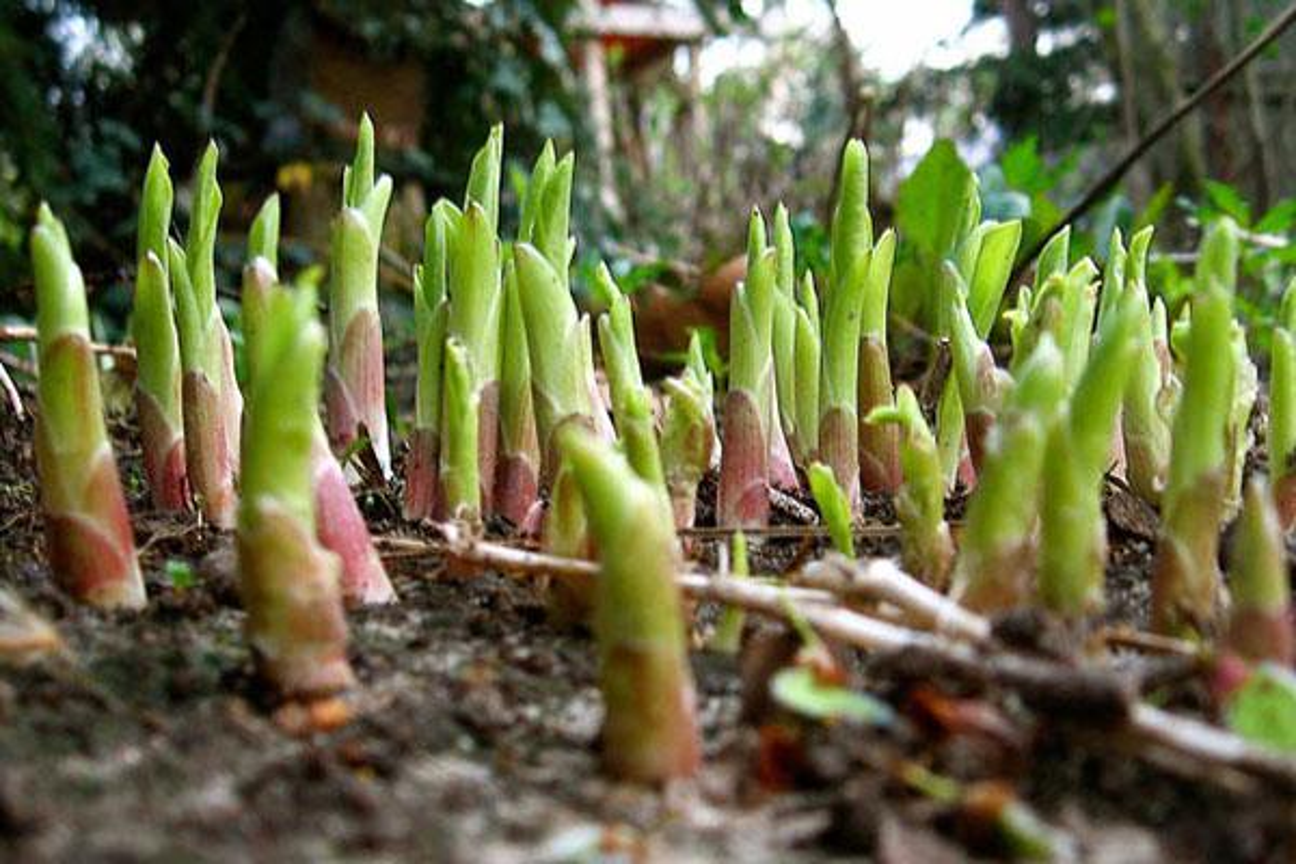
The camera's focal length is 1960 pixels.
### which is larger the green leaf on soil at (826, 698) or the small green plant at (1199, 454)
the small green plant

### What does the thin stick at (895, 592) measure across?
8 mm

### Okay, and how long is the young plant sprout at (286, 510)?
97 mm

